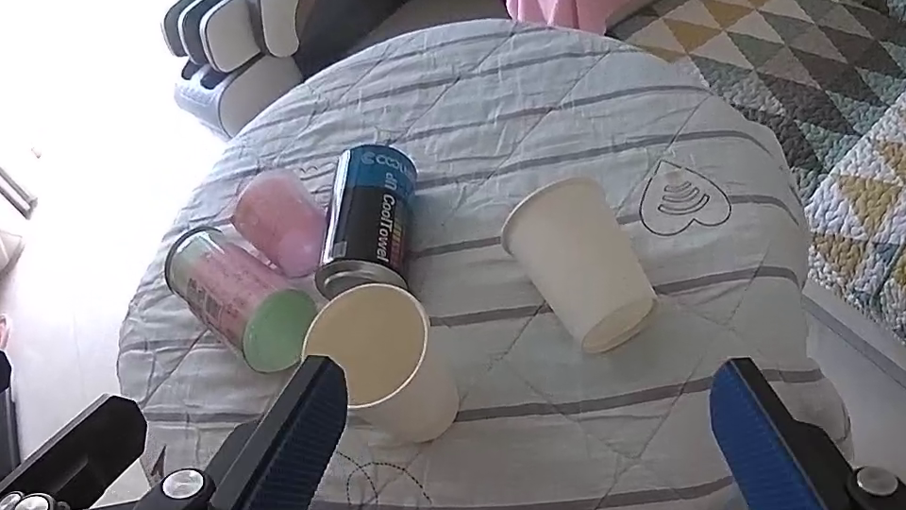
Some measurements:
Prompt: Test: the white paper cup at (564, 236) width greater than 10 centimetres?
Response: no

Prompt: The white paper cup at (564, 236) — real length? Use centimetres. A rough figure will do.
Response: 10 centimetres

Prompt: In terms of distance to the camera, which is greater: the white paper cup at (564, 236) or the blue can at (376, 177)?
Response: the blue can

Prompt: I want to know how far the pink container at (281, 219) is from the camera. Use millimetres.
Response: 411 millimetres

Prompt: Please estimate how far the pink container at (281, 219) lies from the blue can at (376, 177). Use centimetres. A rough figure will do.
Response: 8 centimetres

